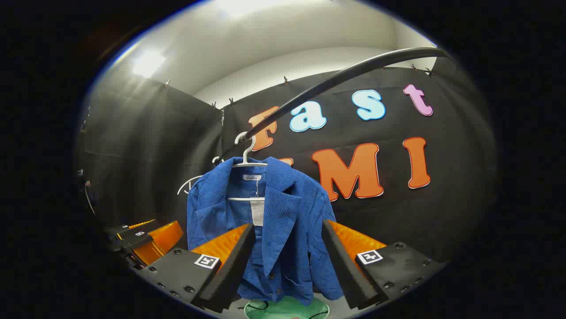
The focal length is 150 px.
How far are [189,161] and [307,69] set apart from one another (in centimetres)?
143.6

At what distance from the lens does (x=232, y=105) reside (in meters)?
1.05

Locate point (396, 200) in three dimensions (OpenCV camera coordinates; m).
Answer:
(0.536, 0.201, 0.509)

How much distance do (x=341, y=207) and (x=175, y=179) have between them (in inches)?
39.47

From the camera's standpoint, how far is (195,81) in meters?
1.62

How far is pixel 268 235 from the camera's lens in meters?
0.25

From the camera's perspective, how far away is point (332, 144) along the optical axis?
2.252 feet

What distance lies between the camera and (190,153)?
828 millimetres

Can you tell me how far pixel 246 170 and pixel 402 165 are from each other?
0.68 metres

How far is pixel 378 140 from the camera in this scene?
0.58 m

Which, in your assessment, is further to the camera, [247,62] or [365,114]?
[247,62]

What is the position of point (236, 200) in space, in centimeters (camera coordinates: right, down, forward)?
(-12.1, 10.7, 33.8)

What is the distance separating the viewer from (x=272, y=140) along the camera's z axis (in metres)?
0.84

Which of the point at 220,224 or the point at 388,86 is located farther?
the point at 388,86

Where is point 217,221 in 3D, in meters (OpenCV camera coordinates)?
(-0.145, 0.143, 0.263)

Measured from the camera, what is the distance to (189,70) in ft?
4.38

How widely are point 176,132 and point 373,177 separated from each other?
124.7cm

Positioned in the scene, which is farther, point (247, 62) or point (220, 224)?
point (247, 62)

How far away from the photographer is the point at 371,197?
0.57 meters

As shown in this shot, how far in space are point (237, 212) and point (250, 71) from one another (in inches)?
77.15

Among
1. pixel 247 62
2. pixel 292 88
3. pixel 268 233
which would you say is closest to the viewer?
pixel 268 233

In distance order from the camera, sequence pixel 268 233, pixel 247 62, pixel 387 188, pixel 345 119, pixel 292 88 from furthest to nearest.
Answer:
pixel 247 62
pixel 292 88
pixel 345 119
pixel 387 188
pixel 268 233

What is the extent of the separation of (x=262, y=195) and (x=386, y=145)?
2.016 ft
